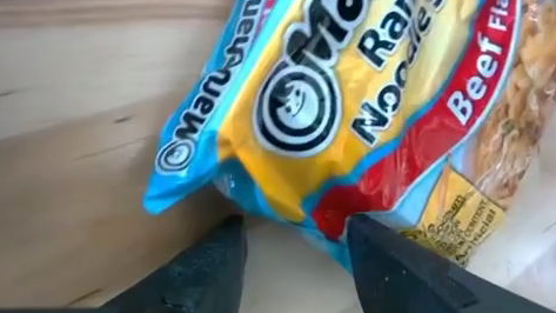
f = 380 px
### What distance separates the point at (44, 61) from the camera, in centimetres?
Close to 7 centimetres.

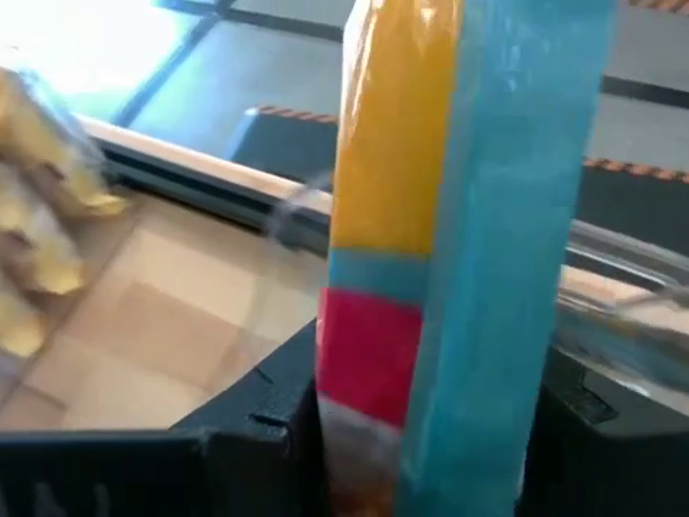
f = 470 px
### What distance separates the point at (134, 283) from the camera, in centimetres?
Close to 29 centimetres.

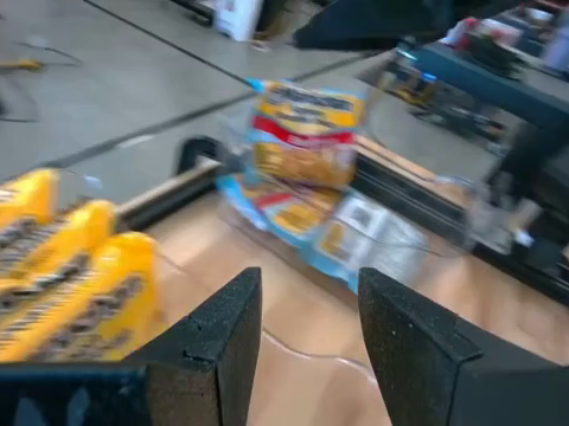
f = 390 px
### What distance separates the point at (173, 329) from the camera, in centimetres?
Close to 7 centimetres.

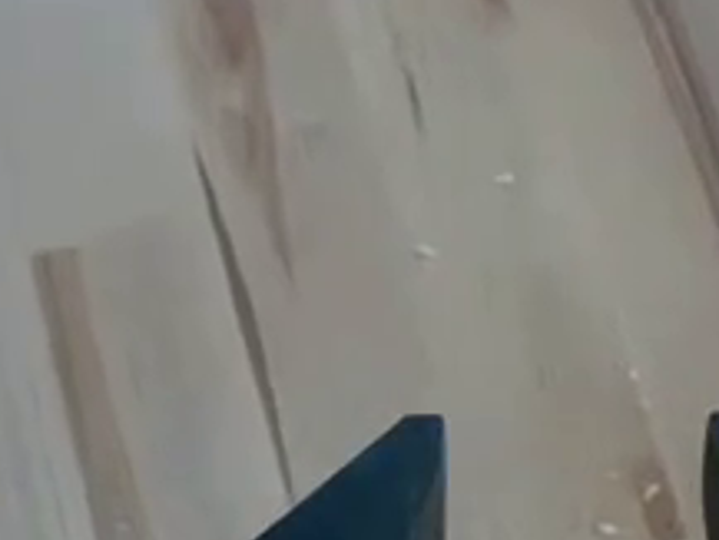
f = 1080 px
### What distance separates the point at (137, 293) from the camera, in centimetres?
Close to 27 centimetres.

